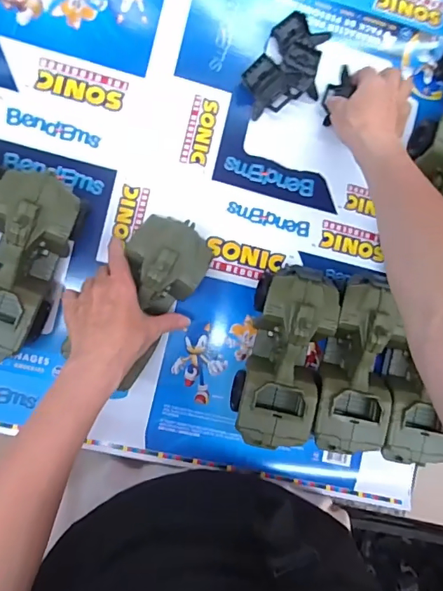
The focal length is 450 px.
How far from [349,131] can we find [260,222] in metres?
0.137

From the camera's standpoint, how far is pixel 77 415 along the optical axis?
0.345 meters

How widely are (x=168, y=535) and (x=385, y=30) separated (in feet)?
1.878

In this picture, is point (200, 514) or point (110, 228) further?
point (110, 228)

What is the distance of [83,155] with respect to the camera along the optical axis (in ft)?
1.635

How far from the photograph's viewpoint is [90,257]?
0.502 metres

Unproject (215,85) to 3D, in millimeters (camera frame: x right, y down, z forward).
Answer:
(-7, -238, 516)

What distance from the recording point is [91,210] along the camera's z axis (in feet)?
1.648

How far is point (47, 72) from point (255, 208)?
26.8cm

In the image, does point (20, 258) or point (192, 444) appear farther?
point (192, 444)

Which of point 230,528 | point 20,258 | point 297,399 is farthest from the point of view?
point 297,399

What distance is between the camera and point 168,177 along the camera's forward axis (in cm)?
50.9

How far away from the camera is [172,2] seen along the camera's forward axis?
50.9cm

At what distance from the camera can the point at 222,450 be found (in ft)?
1.721

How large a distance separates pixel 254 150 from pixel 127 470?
381 mm

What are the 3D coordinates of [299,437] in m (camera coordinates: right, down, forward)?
(0.080, 0.145, 0.466)

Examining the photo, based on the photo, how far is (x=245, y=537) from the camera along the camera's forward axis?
1.013 ft

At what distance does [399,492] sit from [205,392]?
0.904 ft

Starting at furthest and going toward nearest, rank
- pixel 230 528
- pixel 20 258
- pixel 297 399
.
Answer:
pixel 297 399 > pixel 20 258 > pixel 230 528

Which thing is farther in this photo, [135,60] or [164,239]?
[135,60]

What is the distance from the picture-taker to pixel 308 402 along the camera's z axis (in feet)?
1.543

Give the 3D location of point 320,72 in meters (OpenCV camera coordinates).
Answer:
(0.113, -0.255, 0.520)

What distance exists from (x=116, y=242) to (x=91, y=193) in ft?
0.270
